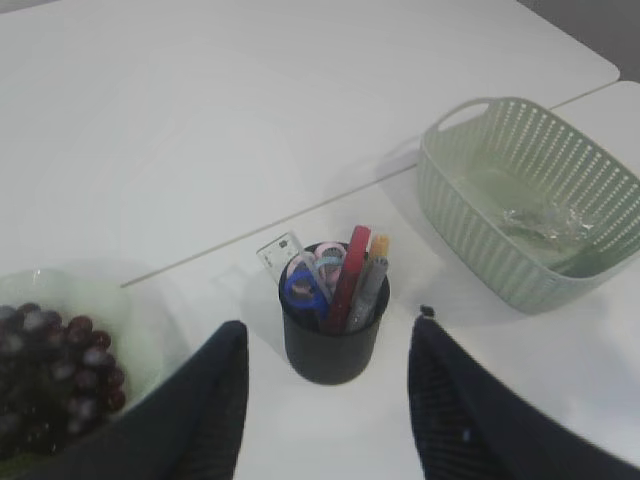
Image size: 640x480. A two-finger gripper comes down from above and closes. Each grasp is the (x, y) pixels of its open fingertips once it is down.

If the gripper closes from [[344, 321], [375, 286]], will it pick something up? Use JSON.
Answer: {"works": false, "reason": "finger_hits_object"}

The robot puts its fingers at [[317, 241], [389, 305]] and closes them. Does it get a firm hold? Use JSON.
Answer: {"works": true}

